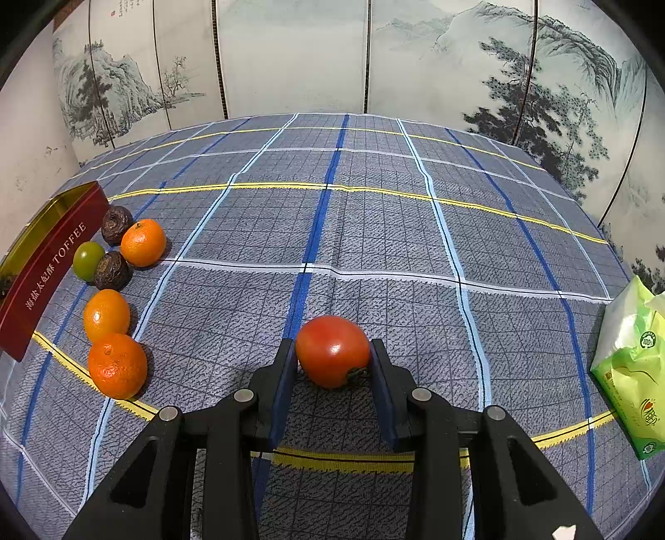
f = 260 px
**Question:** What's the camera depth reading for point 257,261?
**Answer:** 17.0 centimeters

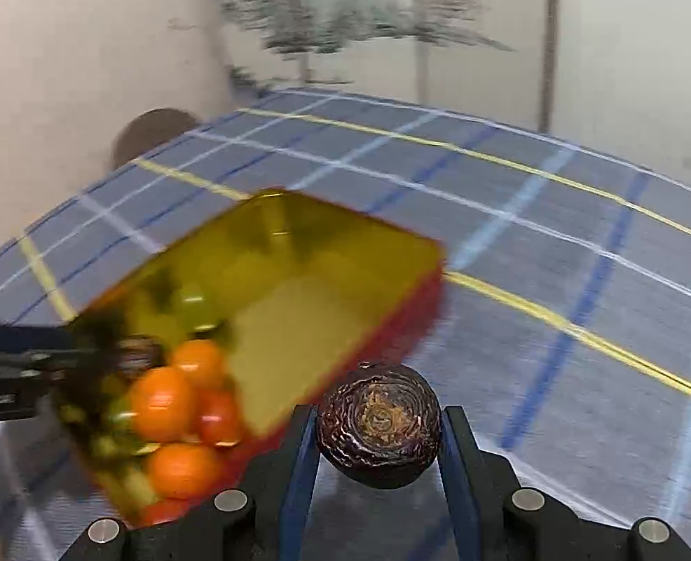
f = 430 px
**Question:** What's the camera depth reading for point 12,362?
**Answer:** 14.7 centimeters

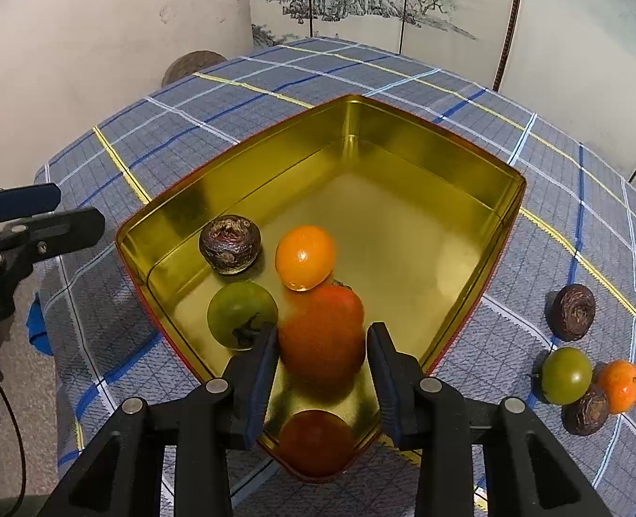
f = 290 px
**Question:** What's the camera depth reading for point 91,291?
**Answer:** 17.6 centimeters

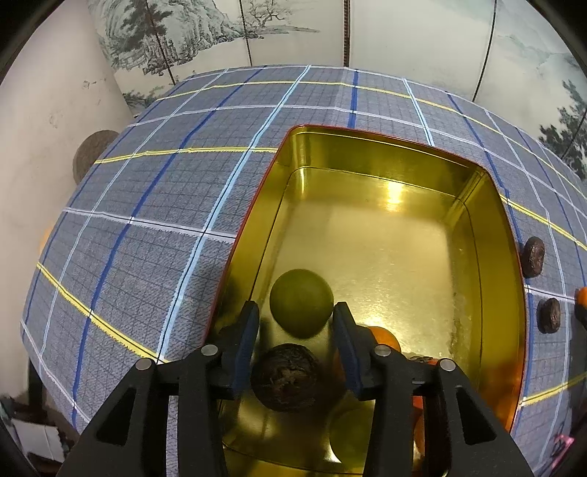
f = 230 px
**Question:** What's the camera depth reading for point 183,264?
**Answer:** 16.5 centimeters

